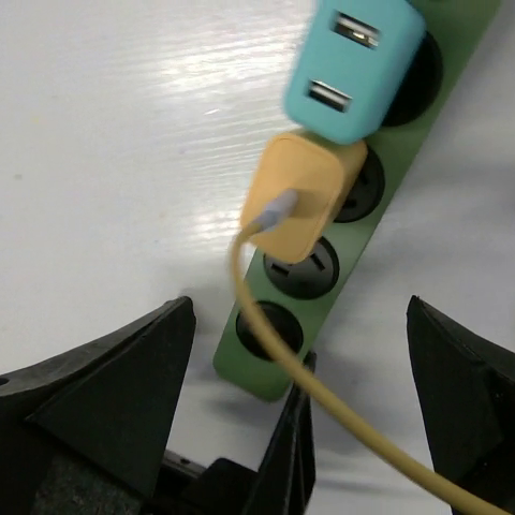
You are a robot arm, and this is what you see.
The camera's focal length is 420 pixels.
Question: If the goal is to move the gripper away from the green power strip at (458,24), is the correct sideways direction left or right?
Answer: left

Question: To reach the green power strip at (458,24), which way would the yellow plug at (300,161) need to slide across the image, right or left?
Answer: right

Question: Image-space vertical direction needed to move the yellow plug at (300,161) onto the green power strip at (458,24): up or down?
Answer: up

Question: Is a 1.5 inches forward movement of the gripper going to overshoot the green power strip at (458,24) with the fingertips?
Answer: no

